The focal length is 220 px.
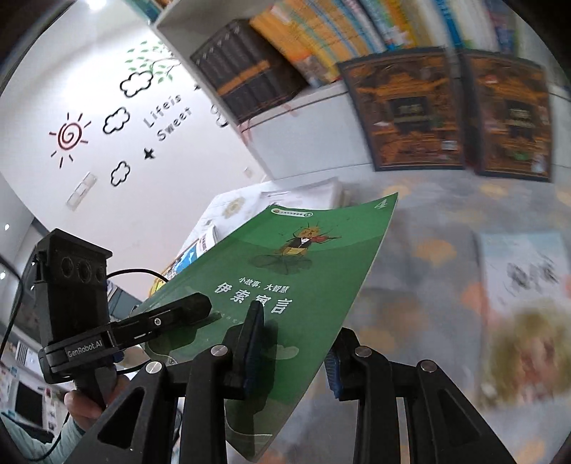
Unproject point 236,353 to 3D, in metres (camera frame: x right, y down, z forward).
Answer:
(-0.019, 0.038, 0.076)

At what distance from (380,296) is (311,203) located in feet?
0.60

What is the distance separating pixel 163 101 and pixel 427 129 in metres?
1.78

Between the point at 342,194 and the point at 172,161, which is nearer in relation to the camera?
the point at 342,194

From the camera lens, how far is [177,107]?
1307 millimetres

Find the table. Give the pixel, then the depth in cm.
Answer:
(428, 250), 25.6 cm

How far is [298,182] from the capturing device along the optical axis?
1.713 ft

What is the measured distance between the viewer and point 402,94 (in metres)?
0.25

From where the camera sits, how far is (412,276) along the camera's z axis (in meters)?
0.25

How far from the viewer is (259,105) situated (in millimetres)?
411

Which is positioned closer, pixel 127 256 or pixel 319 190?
pixel 319 190

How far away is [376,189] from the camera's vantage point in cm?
37.7

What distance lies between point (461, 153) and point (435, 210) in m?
0.14

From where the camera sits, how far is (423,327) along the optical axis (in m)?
0.20

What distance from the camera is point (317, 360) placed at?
91 millimetres

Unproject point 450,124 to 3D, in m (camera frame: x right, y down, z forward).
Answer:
(0.273, -0.215, 0.246)

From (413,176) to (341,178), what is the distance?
15.7 cm

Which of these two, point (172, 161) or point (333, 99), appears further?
point (172, 161)
